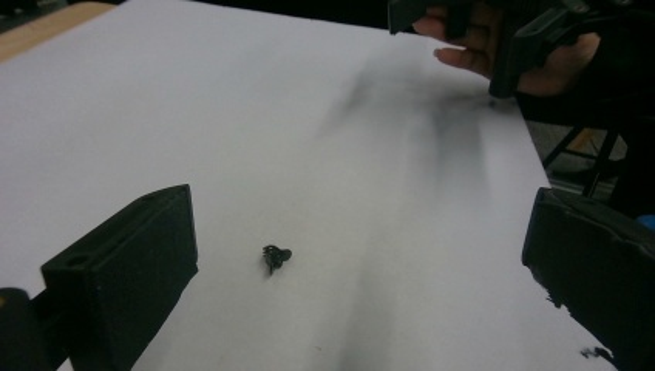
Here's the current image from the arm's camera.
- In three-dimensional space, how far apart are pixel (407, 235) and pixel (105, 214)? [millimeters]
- About 188 millimetres, straight-line.
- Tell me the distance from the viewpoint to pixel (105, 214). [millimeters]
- Its depth is about 207 millimetres.
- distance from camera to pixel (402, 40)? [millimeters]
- Approximately 418 millimetres.
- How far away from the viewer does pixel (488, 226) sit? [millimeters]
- It's 220 millimetres away.
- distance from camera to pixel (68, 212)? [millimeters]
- Maybe 206 millimetres.
